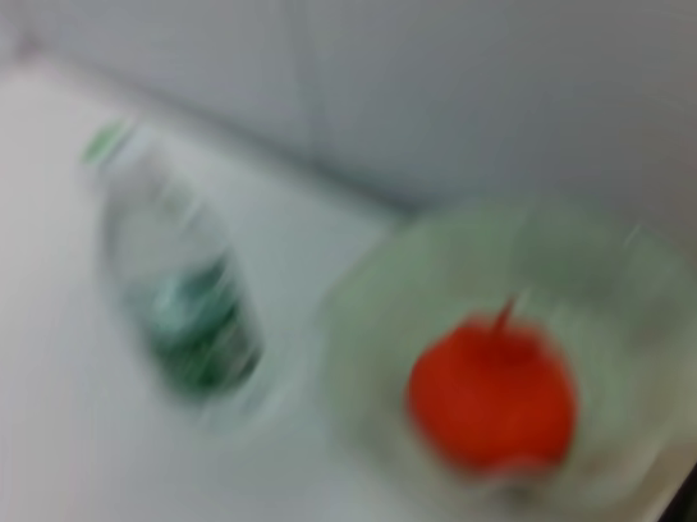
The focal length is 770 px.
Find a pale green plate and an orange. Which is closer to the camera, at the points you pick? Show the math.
Pale green plate: at (652, 321), depth ≈ 43.5 cm
Orange: at (495, 395), depth ≈ 36.9 cm
Comparison: 36.9 < 43.5
Closer: orange
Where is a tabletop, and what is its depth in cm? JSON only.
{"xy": [104, 513], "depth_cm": 40.1}
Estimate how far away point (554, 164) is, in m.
0.468
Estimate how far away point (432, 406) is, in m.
0.378
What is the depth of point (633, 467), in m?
0.336
